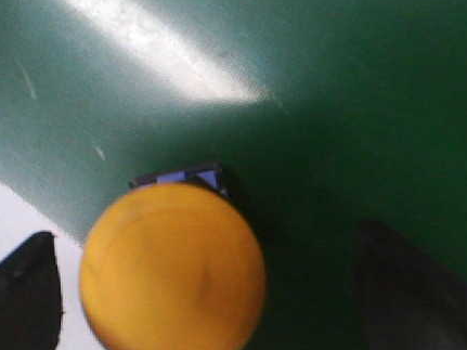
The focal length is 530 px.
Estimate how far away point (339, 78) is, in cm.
17.7
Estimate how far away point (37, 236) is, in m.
0.110
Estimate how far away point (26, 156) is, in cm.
18.4
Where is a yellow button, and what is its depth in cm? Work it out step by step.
Pixel: (172, 272)
Opposite edges: (80, 280), (264, 280)
Apparent size = 264 - 80 = 184 px
Physical size ≈ 3.5 cm
Distance = focal length * physical size / apparent size = 530 * 3.5 / 184 = 10.1 cm
